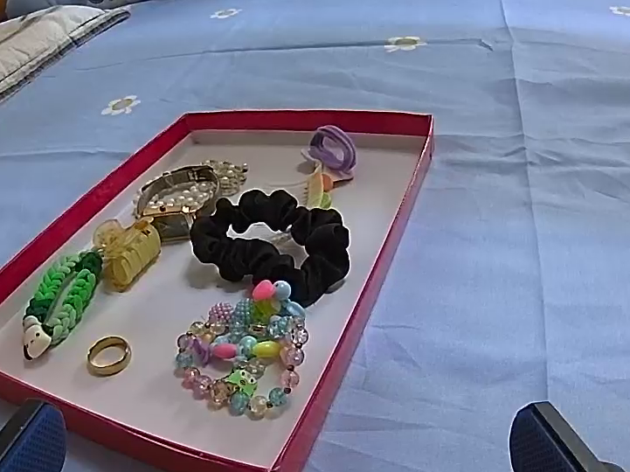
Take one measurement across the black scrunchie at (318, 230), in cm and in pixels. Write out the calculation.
Actual span ≈ 8.7 cm
Edges: (201, 216), (349, 267)
Span in the image = sqrt((349 - 201)^2 + (267 - 216)^2) = 157 px
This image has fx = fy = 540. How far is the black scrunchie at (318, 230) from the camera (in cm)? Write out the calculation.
Depth = focal length * actual span / span in the image = 540 * 8.7 / 157 = 29.9 cm
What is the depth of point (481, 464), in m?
0.18
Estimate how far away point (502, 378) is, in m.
0.21
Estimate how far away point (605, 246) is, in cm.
26.4
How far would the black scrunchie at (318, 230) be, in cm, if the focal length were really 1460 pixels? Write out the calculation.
Depth = focal length * actual span / span in the image = 1460 * 8.7 / 157 = 80.9 cm
